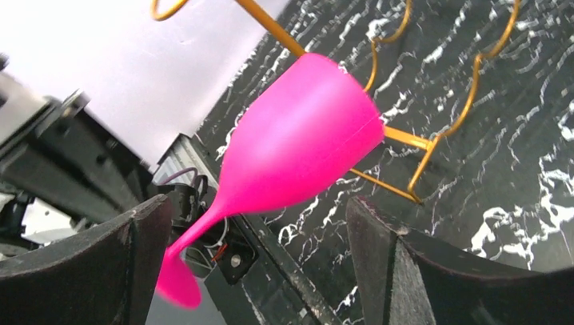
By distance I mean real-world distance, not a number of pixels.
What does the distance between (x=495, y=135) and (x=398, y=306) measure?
37.3 centimetres

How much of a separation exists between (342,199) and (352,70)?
0.21 metres

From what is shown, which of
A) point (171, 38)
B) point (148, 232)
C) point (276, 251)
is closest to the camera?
point (148, 232)

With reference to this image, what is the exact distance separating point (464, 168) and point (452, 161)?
0.02 m

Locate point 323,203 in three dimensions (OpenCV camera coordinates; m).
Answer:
(0.052, 0.059, 0.500)

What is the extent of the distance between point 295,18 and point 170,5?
0.24 m

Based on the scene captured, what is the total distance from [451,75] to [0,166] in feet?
1.56

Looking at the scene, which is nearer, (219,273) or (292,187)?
(292,187)

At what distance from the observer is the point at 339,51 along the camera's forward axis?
591 millimetres

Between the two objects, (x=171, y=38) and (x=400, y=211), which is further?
(x=171, y=38)

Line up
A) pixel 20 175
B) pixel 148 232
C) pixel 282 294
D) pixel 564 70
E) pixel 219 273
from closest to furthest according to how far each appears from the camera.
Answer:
1. pixel 148 232
2. pixel 20 175
3. pixel 564 70
4. pixel 282 294
5. pixel 219 273

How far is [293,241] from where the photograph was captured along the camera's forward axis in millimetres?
507

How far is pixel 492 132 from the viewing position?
0.40m

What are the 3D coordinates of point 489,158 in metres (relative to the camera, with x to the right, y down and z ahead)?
(0.224, -0.005, 0.388)

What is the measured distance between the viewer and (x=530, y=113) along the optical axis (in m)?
0.38

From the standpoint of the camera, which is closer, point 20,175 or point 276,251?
point 20,175

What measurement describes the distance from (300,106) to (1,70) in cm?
17.8

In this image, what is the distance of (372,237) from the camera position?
0.11 meters

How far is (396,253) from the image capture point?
90 millimetres

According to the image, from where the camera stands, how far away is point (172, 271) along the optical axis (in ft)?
0.69

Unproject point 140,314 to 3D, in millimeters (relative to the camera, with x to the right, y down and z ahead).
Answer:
(-48, 50, 111)

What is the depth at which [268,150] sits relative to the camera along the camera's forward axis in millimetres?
211

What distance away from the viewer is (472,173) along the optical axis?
0.39 meters
